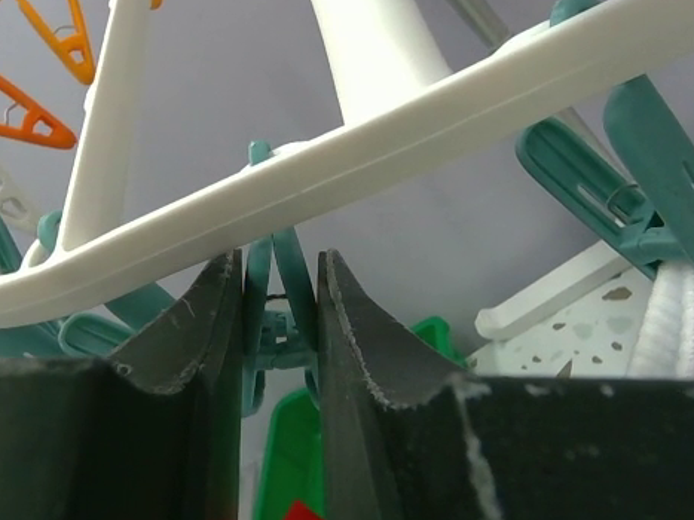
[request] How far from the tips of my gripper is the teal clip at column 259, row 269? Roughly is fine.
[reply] Around 2 cm
